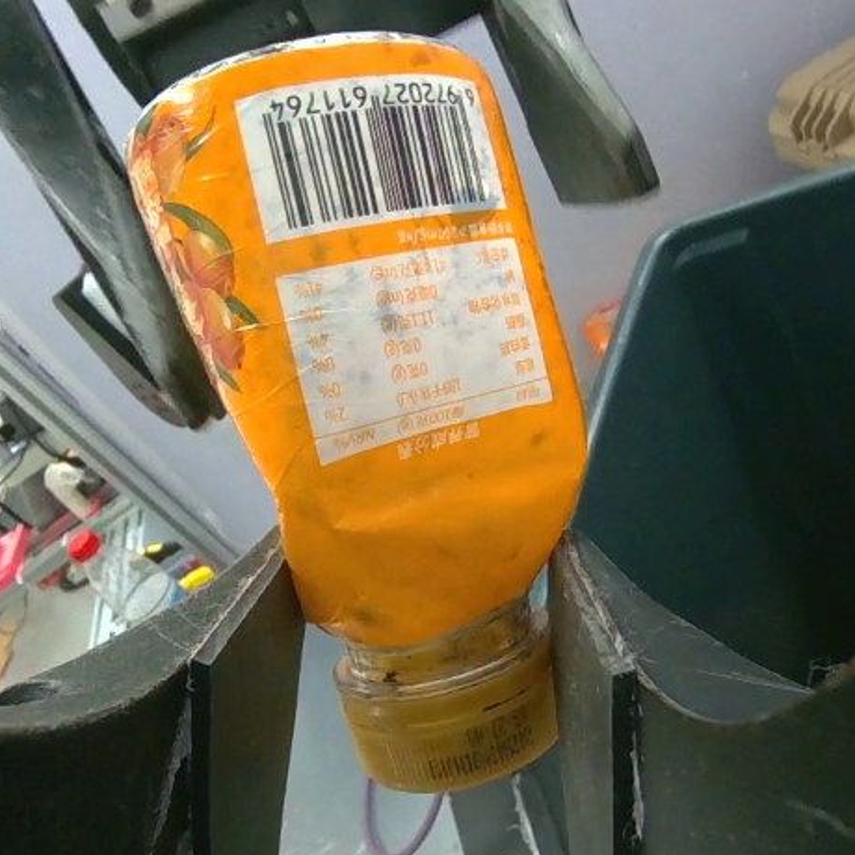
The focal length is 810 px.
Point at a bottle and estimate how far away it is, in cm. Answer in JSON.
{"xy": [320, 166], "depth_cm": 11.1}
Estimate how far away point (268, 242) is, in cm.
11.1
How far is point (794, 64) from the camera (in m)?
0.845
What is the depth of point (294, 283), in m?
0.112
